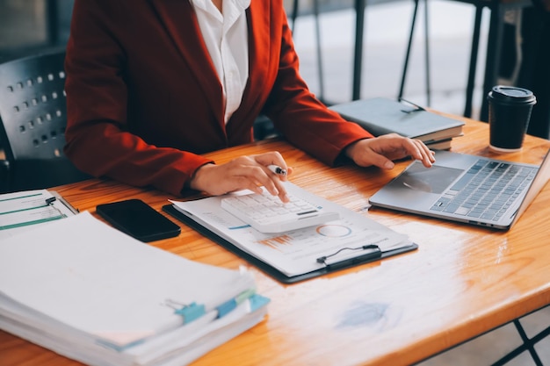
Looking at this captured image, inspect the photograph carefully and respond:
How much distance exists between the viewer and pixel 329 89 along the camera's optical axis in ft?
16.1

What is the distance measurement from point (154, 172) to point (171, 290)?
0.51 metres

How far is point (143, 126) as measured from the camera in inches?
61.3

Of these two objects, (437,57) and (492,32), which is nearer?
(492,32)

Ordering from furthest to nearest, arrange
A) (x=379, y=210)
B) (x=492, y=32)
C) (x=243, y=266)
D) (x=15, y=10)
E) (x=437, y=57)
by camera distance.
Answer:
(x=437, y=57), (x=15, y=10), (x=492, y=32), (x=379, y=210), (x=243, y=266)

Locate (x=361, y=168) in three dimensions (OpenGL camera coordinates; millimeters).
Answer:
(185, 32, -1459)

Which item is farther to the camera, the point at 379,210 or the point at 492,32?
the point at 492,32

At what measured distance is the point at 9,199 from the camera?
1.20 meters

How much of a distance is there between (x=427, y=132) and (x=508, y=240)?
441 mm

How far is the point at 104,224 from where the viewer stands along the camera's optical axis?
1.03 meters

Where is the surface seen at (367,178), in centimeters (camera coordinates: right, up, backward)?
(19, 1, -139)

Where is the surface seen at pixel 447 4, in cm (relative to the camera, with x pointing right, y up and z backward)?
(196, 202, -772)

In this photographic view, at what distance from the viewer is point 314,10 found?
3969 millimetres

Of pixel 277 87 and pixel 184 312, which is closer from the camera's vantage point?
pixel 184 312

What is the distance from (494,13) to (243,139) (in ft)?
4.24

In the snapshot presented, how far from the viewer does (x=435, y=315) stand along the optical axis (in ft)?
2.89

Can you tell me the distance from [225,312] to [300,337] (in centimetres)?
10

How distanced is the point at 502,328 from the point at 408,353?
1.57 m

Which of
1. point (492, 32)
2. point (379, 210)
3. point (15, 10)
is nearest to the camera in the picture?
point (379, 210)

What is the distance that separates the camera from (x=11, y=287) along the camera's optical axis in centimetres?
84

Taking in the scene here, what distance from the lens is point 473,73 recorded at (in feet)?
8.93

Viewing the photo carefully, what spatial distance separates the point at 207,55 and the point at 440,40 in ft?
17.4

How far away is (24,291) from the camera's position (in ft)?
2.74
